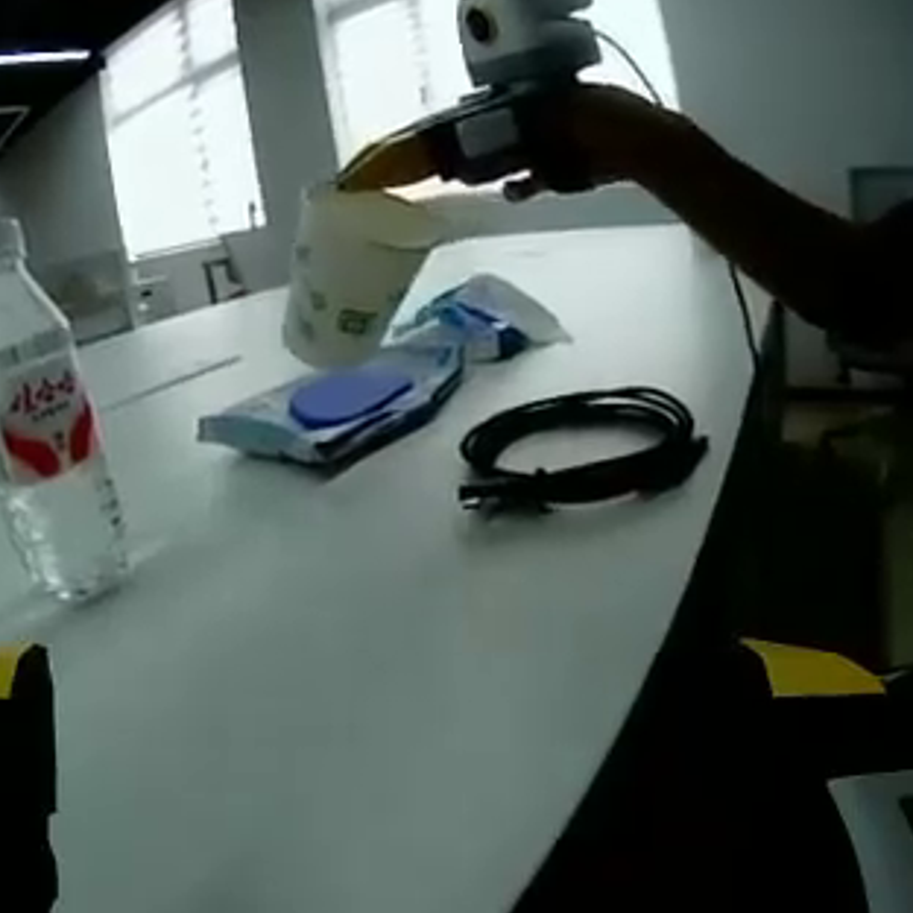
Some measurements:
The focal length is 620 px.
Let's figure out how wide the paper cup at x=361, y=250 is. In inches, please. 2.3 inches
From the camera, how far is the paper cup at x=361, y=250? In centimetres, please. 28.8 centimetres
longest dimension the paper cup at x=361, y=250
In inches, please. 3.4 inches
